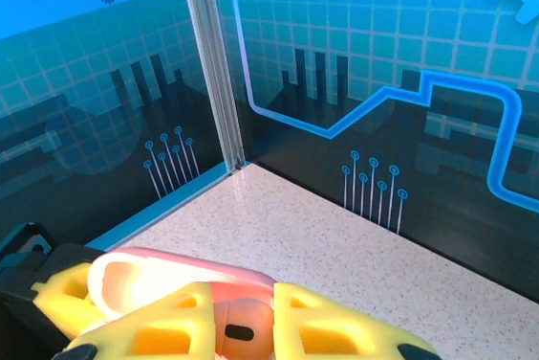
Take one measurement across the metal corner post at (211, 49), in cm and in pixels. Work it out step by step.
Actual size ≈ 5.2 cm
Edges: (199, 52), (223, 47)
Size in the image = √((223 - 199)² + (52 - 47)²) = 25 px
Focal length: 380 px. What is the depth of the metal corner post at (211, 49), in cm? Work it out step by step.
Depth = focal length × actual size / size in the image = 380 × 5.2 / 25 = 79.0 cm
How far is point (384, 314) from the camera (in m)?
0.53
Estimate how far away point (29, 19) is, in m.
0.58
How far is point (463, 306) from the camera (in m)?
0.52
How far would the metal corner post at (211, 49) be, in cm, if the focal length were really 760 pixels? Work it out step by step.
Depth = focal length × actual size / size in the image = 760 × 5.2 / 25 = 158.1 cm
